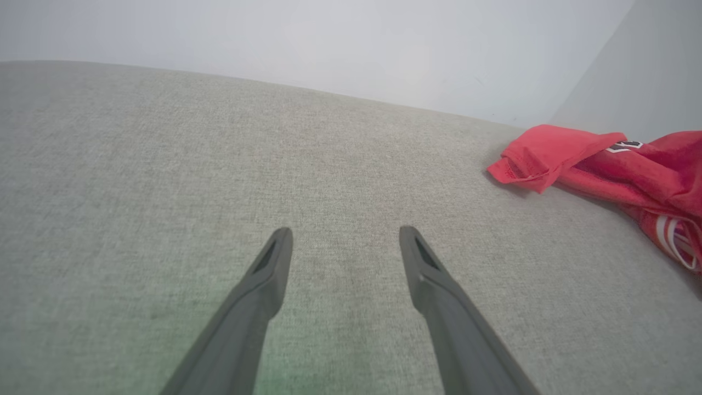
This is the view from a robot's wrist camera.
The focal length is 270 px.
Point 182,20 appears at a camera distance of 16.6 inches.
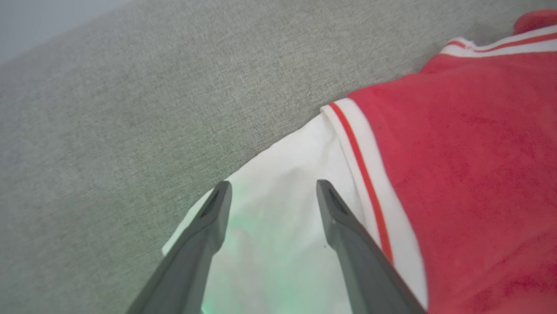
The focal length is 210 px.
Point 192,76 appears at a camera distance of 5.7 inches.
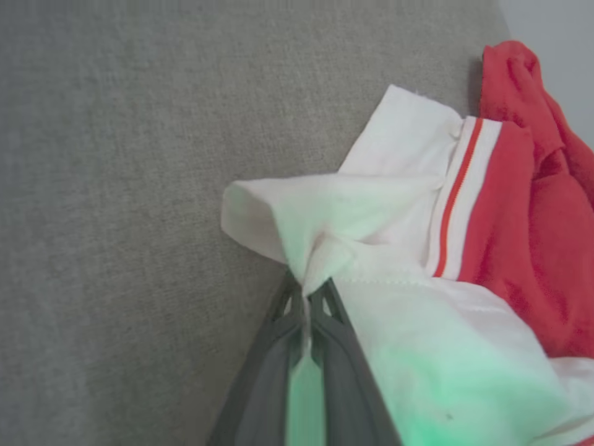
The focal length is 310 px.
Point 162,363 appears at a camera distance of 3.8 inches.
